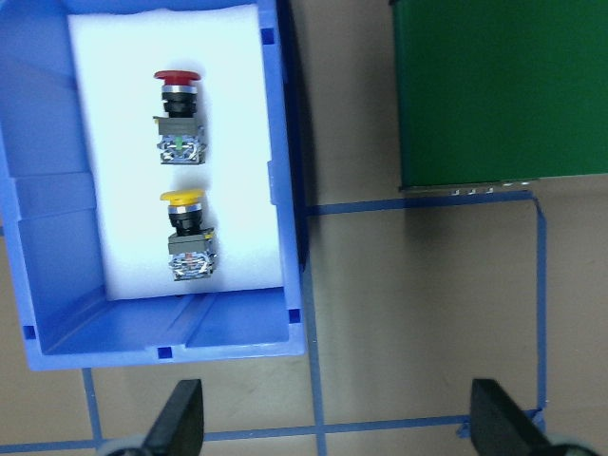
Input: If I'm looking through this camera, how far away is pixel x=216, y=139?
Output: 0.395 m
Input: Tell me the distance between the camera and pixel x=441, y=341.
Output: 0.462 m
Input: Which is closer to the camera if you compare pixel x=90, y=44 and pixel x=363, y=317?
Output: Pixel x=90, y=44
Input: Any idea how far pixel x=90, y=44 is from pixel x=441, y=341?
Output: 0.439 m
Input: Is pixel x=393, y=205 nearer than 0.2 m to the camera or not? Yes or no?
Output: No
Input: What's the range from the camera to pixel x=117, y=207?
Output: 0.405 m
